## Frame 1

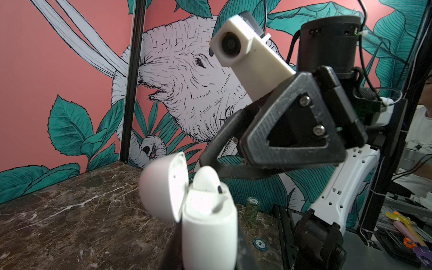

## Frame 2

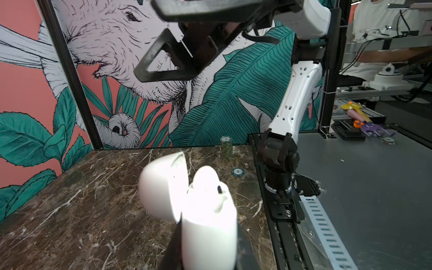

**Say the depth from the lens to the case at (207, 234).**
0.058 metres, roughly.

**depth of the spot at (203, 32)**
0.195 metres from the camera.

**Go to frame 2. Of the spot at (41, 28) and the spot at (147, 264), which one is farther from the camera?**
The farther one is the spot at (41, 28).

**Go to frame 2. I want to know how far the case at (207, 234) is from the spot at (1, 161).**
Estimated: 0.772 metres.

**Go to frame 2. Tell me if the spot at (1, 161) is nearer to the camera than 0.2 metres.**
no

